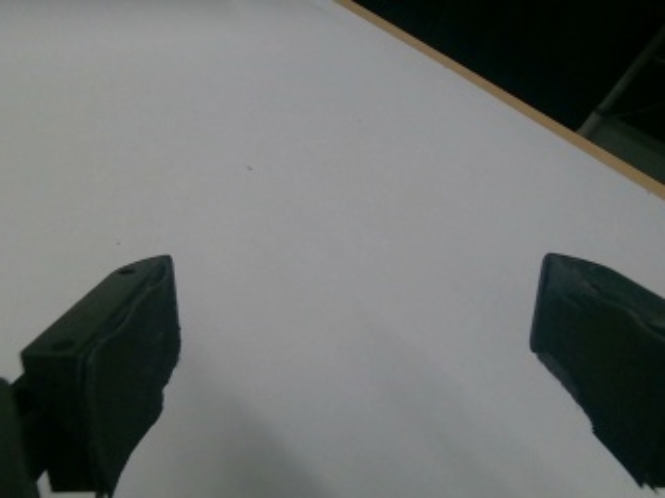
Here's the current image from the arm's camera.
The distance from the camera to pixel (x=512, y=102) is 47 centimetres.
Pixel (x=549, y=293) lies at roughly 9 centimetres from the camera.
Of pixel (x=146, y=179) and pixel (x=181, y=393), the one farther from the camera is pixel (x=146, y=179).
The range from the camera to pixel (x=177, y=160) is 21 centimetres.
